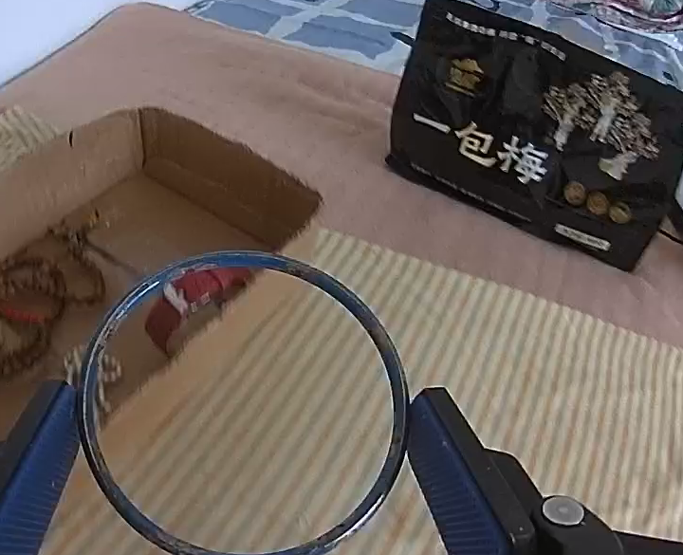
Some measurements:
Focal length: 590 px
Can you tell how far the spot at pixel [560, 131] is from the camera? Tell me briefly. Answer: The camera is separated from the spot at pixel [560, 131] by 417 millimetres.
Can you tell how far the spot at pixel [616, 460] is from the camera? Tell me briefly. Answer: The camera is separated from the spot at pixel [616, 460] by 315 millimetres.
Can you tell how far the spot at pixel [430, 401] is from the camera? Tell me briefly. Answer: The camera is separated from the spot at pixel [430, 401] by 112 millimetres.
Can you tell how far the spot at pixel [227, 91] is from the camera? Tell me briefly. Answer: The camera is separated from the spot at pixel [227, 91] by 541 millimetres.
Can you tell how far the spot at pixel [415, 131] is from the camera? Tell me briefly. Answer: The camera is separated from the spot at pixel [415, 131] by 454 millimetres.
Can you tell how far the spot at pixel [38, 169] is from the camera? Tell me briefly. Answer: The camera is separated from the spot at pixel [38, 169] by 338 millimetres.
